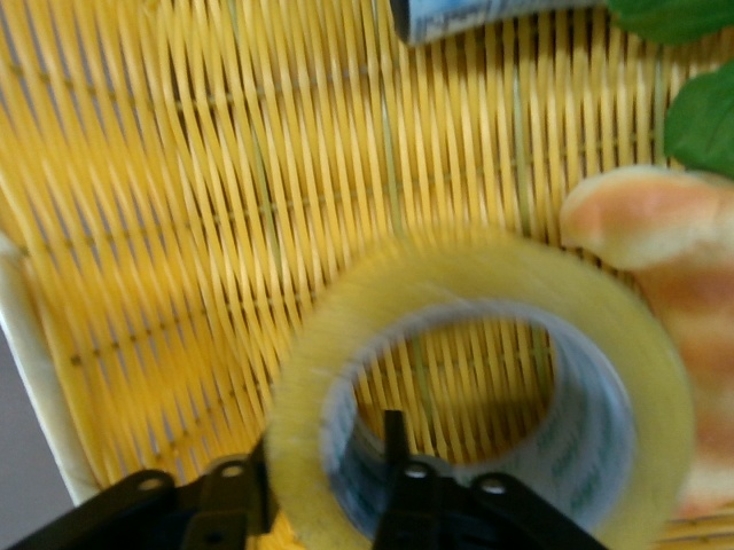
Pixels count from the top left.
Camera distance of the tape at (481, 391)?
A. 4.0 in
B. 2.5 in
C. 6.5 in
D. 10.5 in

C.

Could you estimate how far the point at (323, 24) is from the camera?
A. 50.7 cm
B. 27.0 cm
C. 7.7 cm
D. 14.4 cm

D.

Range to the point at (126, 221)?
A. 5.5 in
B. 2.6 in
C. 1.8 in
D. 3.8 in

A.

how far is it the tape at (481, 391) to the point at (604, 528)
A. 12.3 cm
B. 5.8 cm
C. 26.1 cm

B.

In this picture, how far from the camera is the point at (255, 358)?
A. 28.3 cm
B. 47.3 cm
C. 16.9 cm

C.

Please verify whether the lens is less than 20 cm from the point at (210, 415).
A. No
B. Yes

B.

